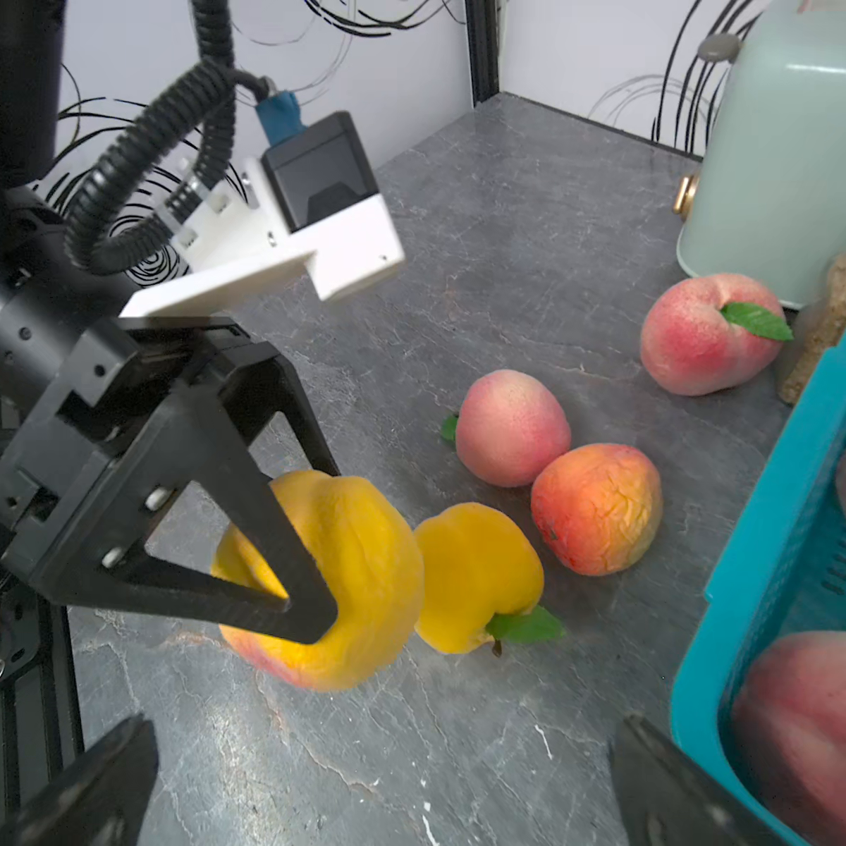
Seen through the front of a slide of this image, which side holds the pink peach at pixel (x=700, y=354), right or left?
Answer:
right
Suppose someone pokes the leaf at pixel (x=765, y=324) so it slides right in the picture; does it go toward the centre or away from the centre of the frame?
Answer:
away from the centre
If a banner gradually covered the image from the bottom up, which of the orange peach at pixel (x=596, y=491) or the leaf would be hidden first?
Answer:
the orange peach
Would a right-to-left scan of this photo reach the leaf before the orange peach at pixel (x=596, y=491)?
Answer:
yes
